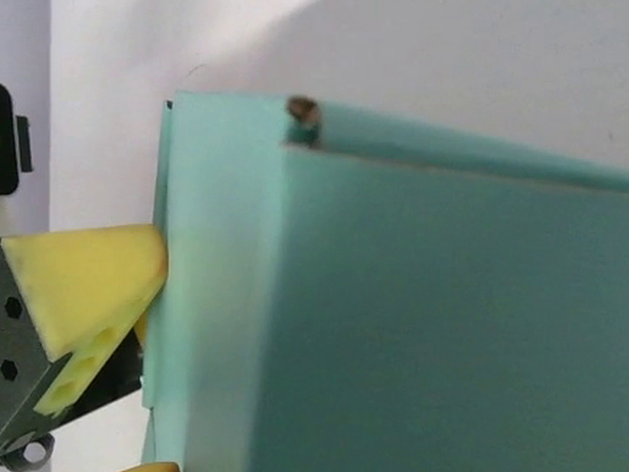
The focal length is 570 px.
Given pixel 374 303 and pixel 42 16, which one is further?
pixel 42 16

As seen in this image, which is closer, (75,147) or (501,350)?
(501,350)

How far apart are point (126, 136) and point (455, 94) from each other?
25.2cm

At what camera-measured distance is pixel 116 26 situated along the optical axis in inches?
13.97

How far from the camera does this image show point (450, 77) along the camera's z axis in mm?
127

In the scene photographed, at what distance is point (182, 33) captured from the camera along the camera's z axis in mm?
263

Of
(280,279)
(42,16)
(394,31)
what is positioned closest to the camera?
(280,279)

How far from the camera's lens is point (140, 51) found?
0.314 metres

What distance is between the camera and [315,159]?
44 millimetres

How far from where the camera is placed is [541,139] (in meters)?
0.107

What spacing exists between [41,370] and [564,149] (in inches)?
5.39

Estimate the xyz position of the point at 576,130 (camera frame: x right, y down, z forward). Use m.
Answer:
(0.047, -0.019, 0.101)

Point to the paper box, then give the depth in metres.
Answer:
[452, 390], 0.049 metres

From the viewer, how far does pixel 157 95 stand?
28.8 centimetres

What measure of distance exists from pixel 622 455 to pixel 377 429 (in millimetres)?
25

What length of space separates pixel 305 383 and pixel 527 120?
0.083m

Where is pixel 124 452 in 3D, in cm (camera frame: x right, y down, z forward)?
(-11.2, 12.8, 33.0)

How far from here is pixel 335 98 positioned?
16.3 centimetres
